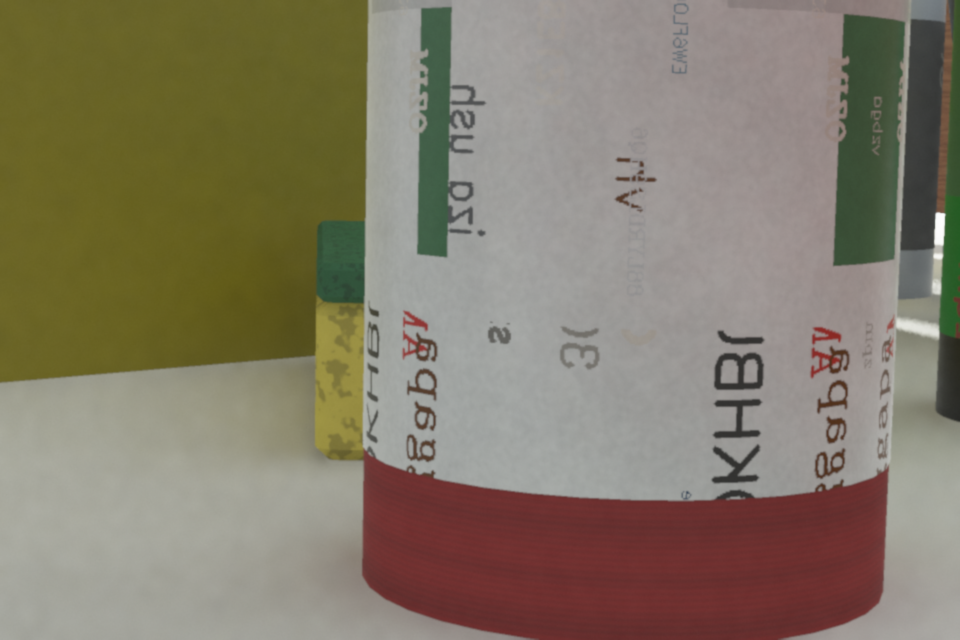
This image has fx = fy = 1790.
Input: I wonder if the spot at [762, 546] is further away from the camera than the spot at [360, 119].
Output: no
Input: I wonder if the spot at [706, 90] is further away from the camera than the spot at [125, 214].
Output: no
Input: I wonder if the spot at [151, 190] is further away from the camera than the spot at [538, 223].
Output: yes
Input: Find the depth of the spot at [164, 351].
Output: ~0.368 meters
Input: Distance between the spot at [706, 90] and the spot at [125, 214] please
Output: ~0.208 meters
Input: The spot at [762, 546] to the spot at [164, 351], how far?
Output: ~0.210 meters
